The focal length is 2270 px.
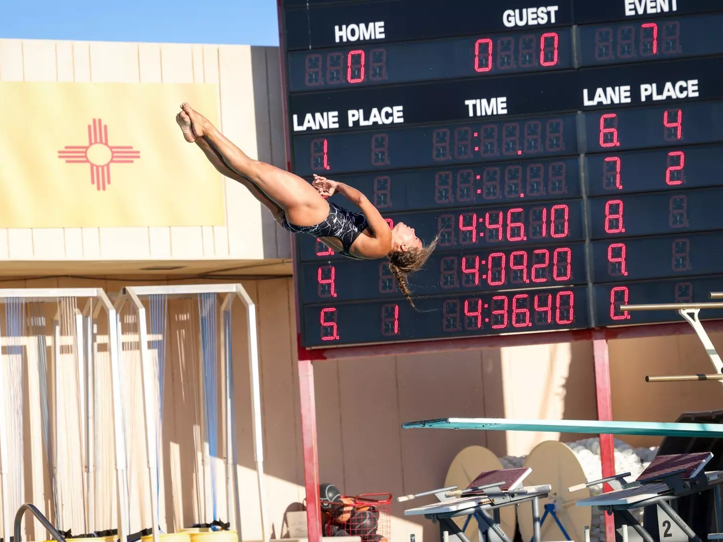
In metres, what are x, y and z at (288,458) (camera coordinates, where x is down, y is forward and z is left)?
(1.58, 19.04, 0.61)

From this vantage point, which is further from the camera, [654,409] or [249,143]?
[654,409]

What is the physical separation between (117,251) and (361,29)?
257 cm

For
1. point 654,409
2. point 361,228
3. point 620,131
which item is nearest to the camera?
point 361,228

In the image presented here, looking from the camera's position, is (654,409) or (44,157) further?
(654,409)

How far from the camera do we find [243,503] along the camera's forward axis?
61.5 feet

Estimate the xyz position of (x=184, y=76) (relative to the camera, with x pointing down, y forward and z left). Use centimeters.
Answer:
(-141, 1639, 128)

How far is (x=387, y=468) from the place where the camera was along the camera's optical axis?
19193mm

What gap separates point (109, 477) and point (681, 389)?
5406 mm

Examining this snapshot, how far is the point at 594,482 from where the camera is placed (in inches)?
472

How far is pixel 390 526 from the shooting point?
19.0m

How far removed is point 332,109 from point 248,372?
15.8ft

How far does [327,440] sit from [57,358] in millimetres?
3843

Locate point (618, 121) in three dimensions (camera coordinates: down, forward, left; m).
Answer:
(-0.96, 14.56, -1.65)

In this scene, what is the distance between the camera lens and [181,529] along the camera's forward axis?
58.3 feet

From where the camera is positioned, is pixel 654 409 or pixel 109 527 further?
pixel 654 409

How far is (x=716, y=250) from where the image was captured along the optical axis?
14374 millimetres

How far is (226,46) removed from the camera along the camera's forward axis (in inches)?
651

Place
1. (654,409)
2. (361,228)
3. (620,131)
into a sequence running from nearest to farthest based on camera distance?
(361,228)
(620,131)
(654,409)

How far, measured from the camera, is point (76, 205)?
52.2 ft

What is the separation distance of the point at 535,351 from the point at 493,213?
17.8 ft

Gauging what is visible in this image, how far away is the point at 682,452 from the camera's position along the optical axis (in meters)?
16.2

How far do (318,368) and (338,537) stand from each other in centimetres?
299
